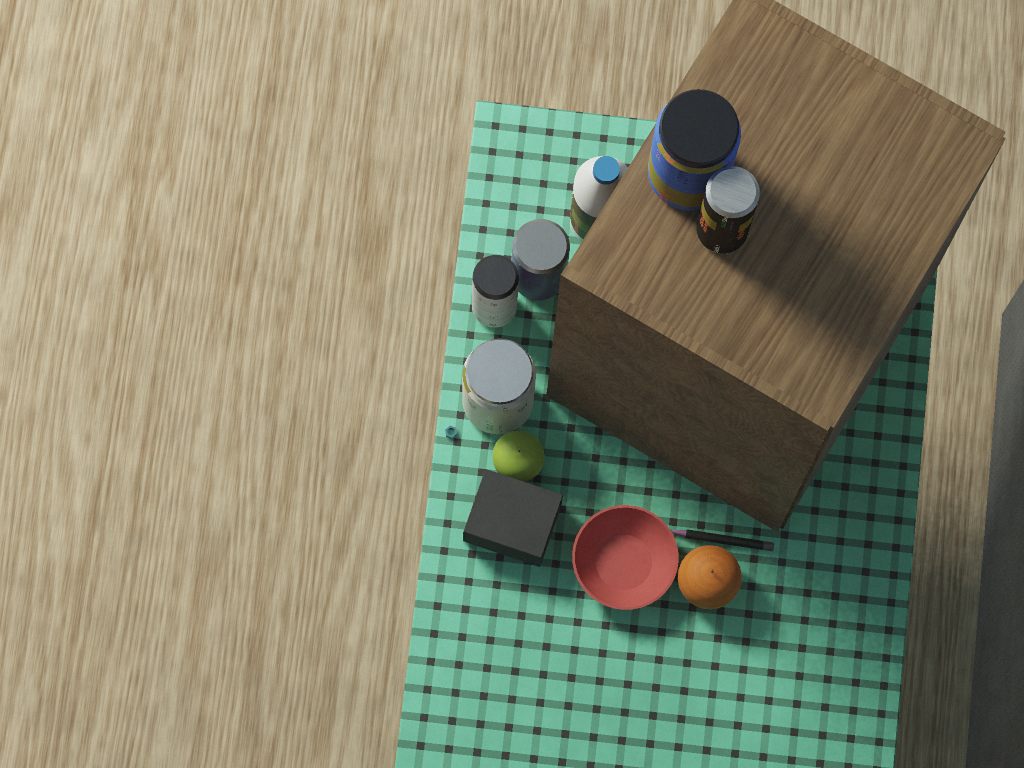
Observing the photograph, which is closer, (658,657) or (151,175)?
(658,657)

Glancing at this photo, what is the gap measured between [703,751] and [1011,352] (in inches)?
38.15

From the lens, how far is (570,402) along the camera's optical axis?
3.789 meters

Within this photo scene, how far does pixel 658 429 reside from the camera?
367.0 cm

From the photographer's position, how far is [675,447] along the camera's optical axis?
3.701 meters

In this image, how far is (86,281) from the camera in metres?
4.572

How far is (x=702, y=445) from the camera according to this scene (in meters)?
3.624

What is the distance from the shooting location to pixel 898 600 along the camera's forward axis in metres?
3.777

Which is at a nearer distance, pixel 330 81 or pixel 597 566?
pixel 597 566

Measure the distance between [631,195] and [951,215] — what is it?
32.7cm

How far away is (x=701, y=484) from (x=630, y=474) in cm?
8.4

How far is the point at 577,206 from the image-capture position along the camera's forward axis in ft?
12.358

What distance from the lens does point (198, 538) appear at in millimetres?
4488

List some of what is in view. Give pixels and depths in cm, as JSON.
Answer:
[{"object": "can", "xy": [540, 258], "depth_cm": 374.0}]

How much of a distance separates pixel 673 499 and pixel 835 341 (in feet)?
1.776

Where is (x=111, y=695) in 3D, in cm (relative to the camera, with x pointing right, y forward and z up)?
(-54.3, 443.4, -42.2)

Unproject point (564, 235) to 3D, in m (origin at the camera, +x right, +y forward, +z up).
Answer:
(0.060, 3.748, 0.170)

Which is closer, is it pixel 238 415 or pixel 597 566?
pixel 597 566
